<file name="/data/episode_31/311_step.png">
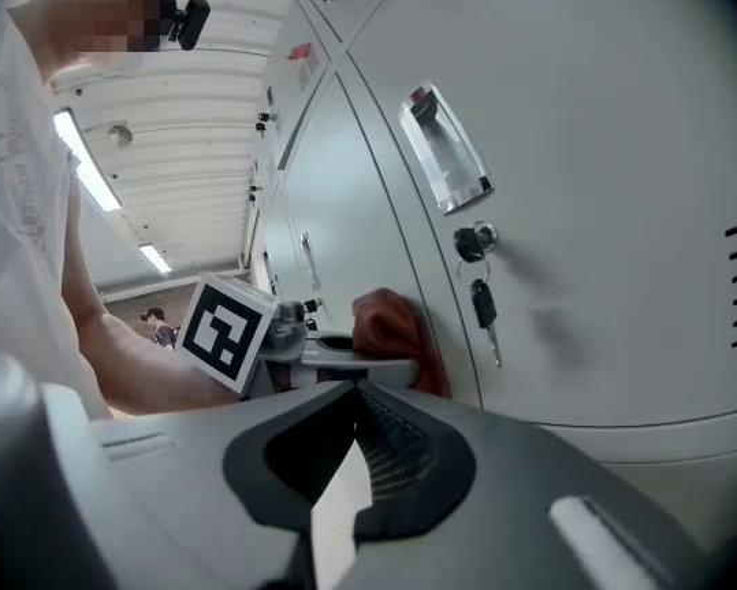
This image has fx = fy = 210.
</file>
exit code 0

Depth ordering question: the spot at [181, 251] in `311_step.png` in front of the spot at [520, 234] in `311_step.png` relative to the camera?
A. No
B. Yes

A

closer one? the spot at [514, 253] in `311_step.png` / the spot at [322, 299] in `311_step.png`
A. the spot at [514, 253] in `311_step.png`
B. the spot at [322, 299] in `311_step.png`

A

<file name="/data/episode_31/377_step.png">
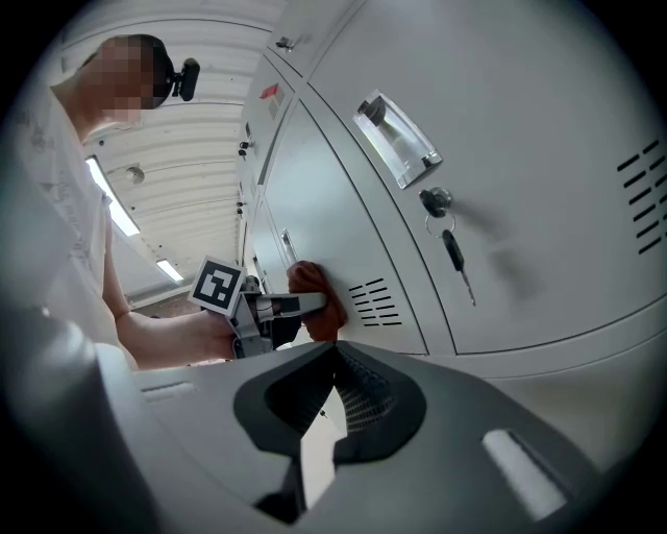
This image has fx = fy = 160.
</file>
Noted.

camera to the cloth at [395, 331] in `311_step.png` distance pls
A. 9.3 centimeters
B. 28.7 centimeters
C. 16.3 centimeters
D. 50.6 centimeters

C

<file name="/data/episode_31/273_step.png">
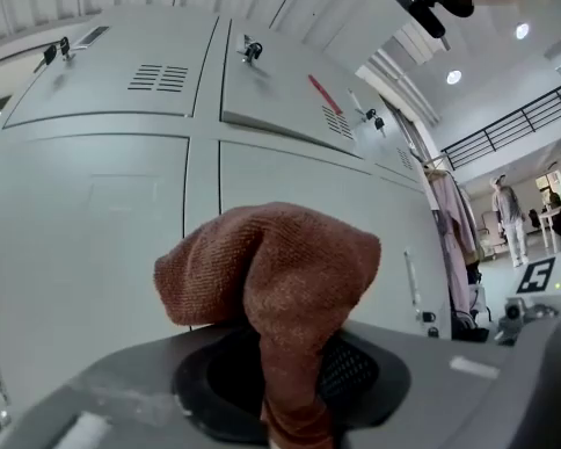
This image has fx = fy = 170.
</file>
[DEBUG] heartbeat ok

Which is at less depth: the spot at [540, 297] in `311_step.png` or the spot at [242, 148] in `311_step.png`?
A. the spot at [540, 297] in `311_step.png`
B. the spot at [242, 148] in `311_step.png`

A

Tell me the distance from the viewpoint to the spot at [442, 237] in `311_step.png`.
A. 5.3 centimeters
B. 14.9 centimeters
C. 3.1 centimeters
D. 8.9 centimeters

B

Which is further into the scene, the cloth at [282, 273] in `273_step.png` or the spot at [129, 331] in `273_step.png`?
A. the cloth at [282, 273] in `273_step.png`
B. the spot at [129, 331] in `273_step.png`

B

